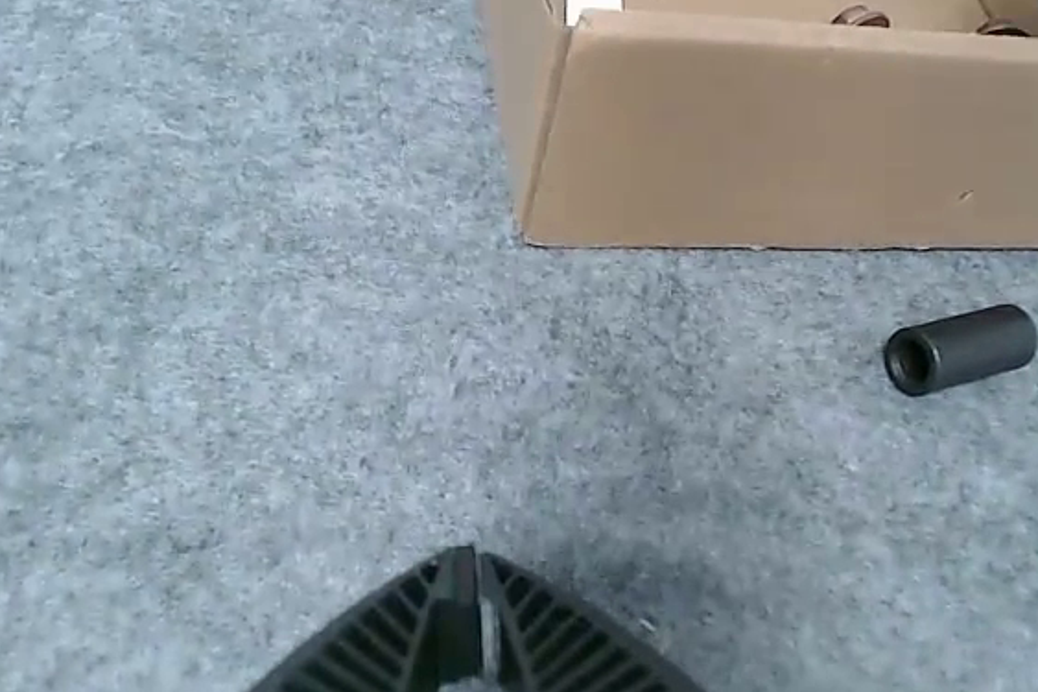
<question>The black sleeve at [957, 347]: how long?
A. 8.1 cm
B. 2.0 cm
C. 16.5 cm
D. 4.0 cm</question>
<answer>D. 4.0 cm</answer>
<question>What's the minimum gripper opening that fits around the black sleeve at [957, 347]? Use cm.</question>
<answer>1.7 cm</answer>
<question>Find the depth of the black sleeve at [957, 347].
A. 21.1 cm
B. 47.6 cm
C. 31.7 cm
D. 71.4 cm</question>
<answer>A. 21.1 cm</answer>
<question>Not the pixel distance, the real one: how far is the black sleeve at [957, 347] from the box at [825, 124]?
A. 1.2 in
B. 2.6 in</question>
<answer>B. 2.6 in</answer>
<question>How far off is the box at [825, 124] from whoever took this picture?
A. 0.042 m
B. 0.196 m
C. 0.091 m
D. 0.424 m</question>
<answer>B. 0.196 m</answer>
